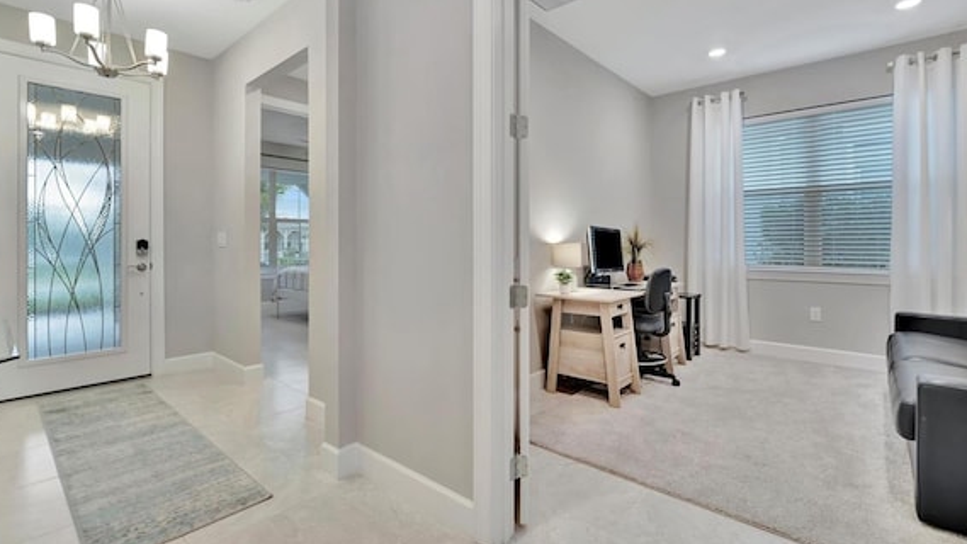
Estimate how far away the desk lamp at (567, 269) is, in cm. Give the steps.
Edge pixels: (566, 242), (566, 291)
Physical size ≈ 37.3 cm
Apparent size = 291 − 242 = 49 px
Focal length ≈ 460 px
Distance = focal length × physical size ÷ apparent size = 460 × 37.3 ÷ 49 = 350.2 cm
